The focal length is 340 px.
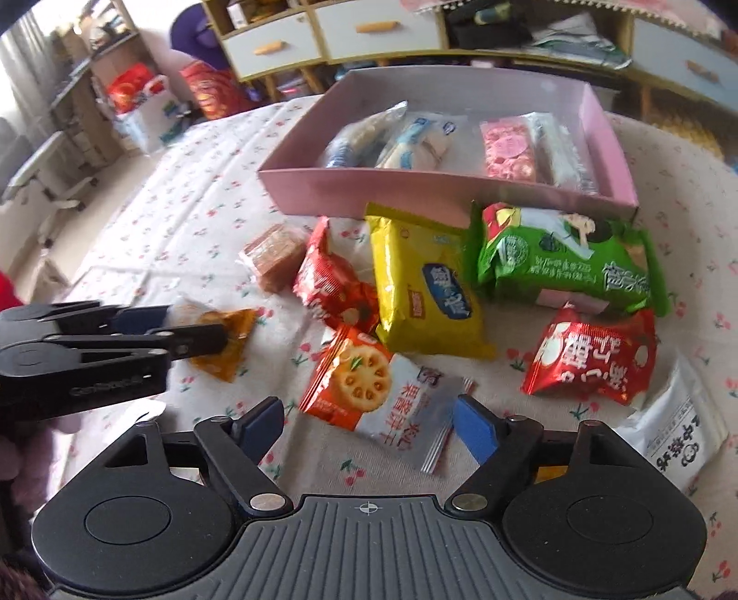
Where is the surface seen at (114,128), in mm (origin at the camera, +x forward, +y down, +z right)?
(1337, -1093, -1467)

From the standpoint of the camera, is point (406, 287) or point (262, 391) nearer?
point (406, 287)

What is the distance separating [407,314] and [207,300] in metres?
0.16

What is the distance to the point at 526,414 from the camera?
0.15 meters

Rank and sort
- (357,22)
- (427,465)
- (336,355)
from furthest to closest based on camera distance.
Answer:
(357,22) → (336,355) → (427,465)

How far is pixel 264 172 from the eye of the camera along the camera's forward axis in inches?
8.77

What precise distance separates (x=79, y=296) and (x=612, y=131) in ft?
1.82

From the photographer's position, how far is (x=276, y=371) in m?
0.19

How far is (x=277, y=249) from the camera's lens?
0.21 metres

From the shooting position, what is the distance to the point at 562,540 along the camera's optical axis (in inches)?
1.63

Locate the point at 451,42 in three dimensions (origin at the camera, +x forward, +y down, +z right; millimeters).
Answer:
(737, -794, 234)

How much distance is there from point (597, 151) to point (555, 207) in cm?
12.3

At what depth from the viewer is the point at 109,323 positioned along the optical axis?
6.79 inches

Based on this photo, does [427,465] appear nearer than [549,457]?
No

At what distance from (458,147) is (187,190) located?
299mm

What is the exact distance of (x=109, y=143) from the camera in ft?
5.24

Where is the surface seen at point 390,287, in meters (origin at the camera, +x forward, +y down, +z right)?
(0.156, -0.014, 0.009)

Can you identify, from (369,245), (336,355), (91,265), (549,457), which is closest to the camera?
(549,457)

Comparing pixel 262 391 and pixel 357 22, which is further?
pixel 357 22

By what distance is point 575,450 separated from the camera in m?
0.07

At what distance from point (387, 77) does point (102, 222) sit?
160.5 centimetres

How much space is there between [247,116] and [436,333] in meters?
0.45

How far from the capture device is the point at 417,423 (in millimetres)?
153
